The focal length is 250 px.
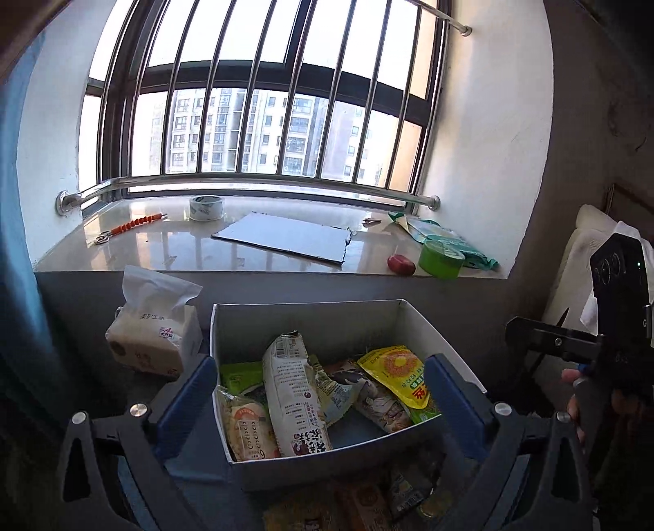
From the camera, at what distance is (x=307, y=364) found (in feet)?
0.959

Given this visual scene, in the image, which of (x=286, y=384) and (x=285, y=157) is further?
(x=285, y=157)

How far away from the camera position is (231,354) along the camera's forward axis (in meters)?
0.341

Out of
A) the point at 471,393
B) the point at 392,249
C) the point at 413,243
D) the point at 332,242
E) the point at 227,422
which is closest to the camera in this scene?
the point at 471,393

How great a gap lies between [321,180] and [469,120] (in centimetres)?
61.1

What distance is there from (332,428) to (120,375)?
34.3cm

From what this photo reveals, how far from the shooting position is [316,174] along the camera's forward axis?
765mm

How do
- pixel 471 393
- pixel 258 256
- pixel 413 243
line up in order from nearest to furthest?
1. pixel 471 393
2. pixel 258 256
3. pixel 413 243

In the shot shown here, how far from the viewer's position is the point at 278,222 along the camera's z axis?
2.012ft

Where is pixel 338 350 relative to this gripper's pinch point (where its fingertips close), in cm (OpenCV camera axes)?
(2.7, 7.3, 26.5)

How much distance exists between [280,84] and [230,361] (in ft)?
2.523

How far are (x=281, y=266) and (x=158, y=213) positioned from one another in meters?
0.411

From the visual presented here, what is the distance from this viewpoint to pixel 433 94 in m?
0.736

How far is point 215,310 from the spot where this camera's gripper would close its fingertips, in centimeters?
20.9

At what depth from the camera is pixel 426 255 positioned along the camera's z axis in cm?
51.2

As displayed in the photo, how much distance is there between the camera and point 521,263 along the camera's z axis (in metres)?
0.578

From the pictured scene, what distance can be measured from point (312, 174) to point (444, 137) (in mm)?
573

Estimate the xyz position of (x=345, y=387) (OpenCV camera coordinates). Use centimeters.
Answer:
(3.1, 13.8, 31.5)

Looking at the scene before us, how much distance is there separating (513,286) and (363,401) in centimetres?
63.7

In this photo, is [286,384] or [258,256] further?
[258,256]

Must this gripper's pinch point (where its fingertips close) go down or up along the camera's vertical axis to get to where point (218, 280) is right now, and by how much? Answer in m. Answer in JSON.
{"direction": "up", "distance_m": 0.039}

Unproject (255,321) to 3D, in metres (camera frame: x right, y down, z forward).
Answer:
(-0.090, 0.051, 0.326)

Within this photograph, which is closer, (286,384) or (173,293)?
(286,384)

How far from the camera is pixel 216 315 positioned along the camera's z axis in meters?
0.292

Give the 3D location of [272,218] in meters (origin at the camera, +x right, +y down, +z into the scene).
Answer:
(-0.131, -0.169, 0.633)

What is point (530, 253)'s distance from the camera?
0.567 meters

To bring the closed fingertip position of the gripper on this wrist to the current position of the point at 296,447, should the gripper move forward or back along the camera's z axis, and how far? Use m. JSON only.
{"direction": "forward", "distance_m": 0.081}
